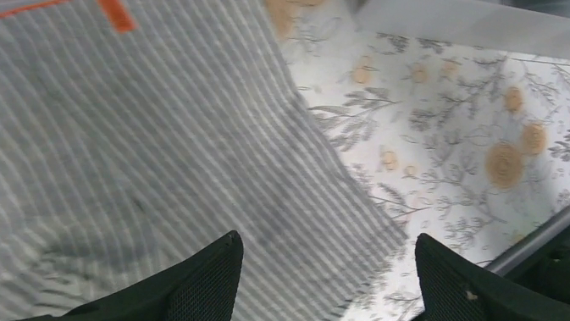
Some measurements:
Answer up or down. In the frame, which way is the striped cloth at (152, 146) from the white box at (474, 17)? down
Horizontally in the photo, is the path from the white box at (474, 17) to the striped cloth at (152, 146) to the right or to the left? left
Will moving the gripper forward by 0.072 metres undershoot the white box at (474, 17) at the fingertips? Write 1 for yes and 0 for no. 1
